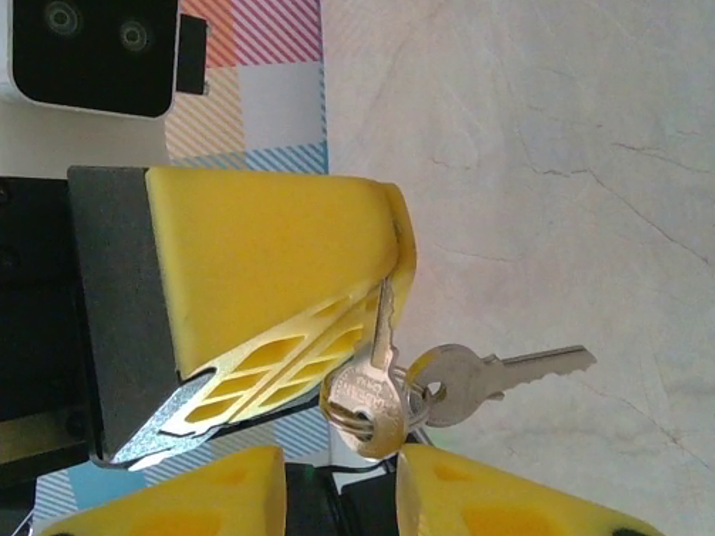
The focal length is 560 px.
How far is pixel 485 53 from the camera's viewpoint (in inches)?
10.82

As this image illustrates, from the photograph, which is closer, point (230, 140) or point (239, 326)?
point (239, 326)

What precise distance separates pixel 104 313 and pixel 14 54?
0.220ft

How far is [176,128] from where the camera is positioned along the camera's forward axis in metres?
0.56

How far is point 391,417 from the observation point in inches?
3.88

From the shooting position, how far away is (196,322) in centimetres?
8.3

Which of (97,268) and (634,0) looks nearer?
(97,268)

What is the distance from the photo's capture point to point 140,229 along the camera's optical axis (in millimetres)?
91

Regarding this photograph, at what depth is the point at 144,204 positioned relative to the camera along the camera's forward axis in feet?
0.29

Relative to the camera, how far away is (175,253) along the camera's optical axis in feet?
0.28

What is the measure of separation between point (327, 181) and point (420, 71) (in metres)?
0.28

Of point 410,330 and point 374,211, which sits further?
point 410,330

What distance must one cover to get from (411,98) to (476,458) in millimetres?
234

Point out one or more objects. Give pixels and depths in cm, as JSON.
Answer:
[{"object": "key", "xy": [375, 371], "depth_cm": 10.0}]

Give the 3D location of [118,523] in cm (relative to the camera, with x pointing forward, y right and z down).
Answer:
(6.5, -2.9, 3.1)

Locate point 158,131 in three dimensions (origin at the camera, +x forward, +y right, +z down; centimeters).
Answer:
(15.3, -5.6, -3.8)

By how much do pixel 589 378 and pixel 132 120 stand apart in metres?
0.20

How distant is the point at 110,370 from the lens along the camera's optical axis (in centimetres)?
10.4
